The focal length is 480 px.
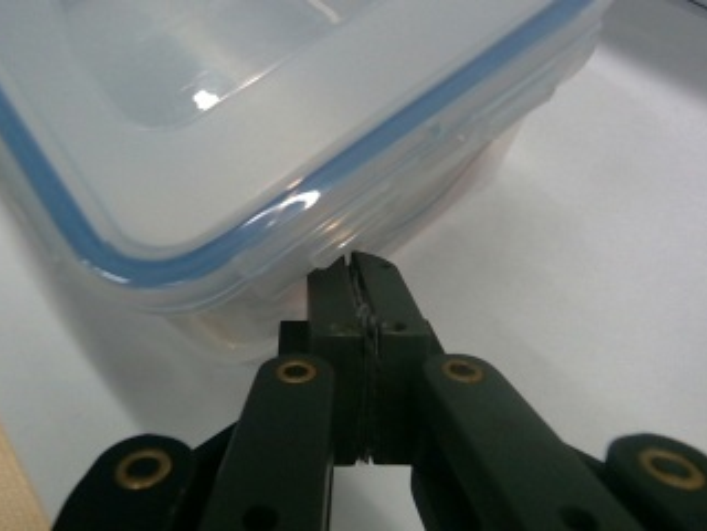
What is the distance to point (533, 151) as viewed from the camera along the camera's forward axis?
164 mm

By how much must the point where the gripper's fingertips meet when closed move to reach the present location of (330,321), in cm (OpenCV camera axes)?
(-0.2, 0.3, -3.0)

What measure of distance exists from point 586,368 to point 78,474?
14.0cm

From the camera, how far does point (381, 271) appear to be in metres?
0.101

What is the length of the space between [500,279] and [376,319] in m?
0.073

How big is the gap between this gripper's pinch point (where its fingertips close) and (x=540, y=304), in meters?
0.063

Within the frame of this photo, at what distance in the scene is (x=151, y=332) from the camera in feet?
0.456

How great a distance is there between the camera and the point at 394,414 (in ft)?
0.259

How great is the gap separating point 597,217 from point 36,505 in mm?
181

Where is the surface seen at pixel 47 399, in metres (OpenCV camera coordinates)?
(-0.089, 0.039, 0.131)

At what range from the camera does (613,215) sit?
0.506ft

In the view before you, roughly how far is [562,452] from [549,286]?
0.096 m

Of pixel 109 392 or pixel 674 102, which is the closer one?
pixel 109 392

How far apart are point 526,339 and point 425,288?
0.101ft

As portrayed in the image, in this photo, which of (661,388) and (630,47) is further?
(630,47)

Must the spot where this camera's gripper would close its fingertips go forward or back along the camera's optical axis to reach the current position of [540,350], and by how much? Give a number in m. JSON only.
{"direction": "forward", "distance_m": 0.024}

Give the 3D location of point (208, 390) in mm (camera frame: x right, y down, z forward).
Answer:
(-41, 35, 133)

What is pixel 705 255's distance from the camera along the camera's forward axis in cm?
14.9

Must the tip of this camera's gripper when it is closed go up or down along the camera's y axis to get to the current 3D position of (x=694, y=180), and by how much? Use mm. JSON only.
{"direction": "up", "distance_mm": 33}

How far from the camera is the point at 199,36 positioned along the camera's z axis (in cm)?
18.8

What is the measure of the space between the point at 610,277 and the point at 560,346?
27mm

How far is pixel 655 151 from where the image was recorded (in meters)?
0.164

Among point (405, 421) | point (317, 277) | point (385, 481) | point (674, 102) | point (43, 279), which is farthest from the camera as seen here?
point (674, 102)

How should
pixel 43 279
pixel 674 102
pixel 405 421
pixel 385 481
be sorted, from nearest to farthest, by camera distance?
pixel 405 421 < pixel 385 481 < pixel 43 279 < pixel 674 102

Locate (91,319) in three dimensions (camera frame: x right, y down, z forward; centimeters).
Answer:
(-8.1, 1.7, 14.0)

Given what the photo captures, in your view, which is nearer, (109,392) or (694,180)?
(109,392)

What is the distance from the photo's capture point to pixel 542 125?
0.553 ft
